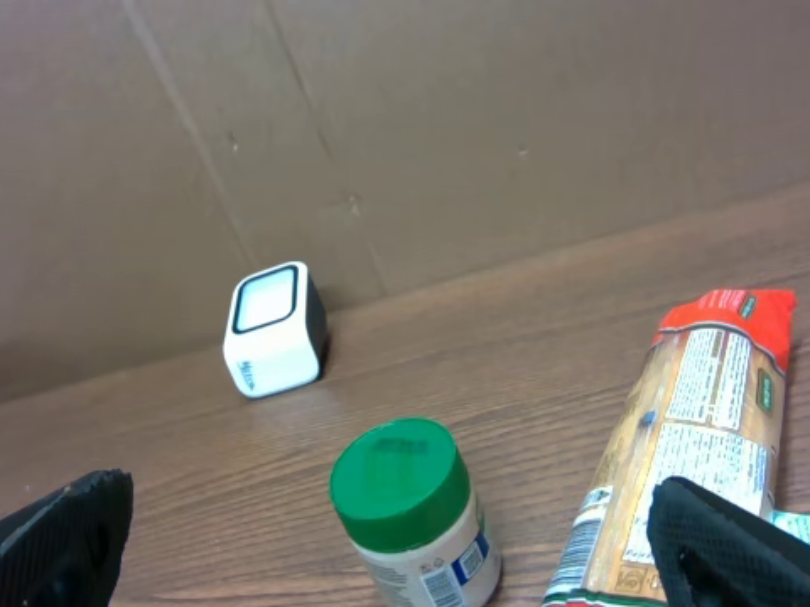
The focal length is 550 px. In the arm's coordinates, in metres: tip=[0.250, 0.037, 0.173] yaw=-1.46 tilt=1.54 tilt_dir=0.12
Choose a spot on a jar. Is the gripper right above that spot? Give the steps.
Jar: at (404, 496)
Going straight down, the gripper lands: below the image
Gap right in the image: about -0.034 m
Gap up in the image: about 0.109 m
Image right, in the arm's axes = (cos(yaw), sin(yaw)) = (cos(-1.46), sin(-1.46)) = (0.111, -0.994)
Image up, in the arm's axes = (-sin(yaw), cos(yaw)) = (0.994, 0.111)
Move = gap right * image right + gap up * image up = -0.034 * (0.111, -0.994) + 0.109 * (0.994, 0.111) = (0.105, 0.046) m
Target = tip + move = (0.250, 0.037) + (0.105, 0.046) = (0.355, 0.083) m
Distance to move = sqrt(0.105^2 + 0.046^2) = 0.115 m
Lined up (within 0.02 m)? 0.115 >= 0.02, so no
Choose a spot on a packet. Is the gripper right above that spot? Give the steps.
Packet: at (696, 432)
Going straight down, the gripper lands: below the image
Gap right in the image: about 0.102 m
Gap up in the image: about 0.137 m
Image right, in the arm's axes = (cos(yaw), sin(yaw)) = (cos(-1.46), sin(-1.46)) = (0.111, -0.994)
Image up, in the arm's axes = (-sin(yaw), cos(yaw)) = (0.994, 0.111)
Move = gap right * image right + gap up * image up = 0.102 * (0.111, -0.994) + 0.137 * (0.994, 0.111) = (0.148, -0.086) m
Target = tip + move = (0.250, 0.037) + (0.148, -0.086) = (0.398, -0.049) m
Distance to move = sqrt(0.148^2 + (-0.086)^2) = 0.171 m
Lined up (within 0.02 m)? 0.171 >= 0.02, so no
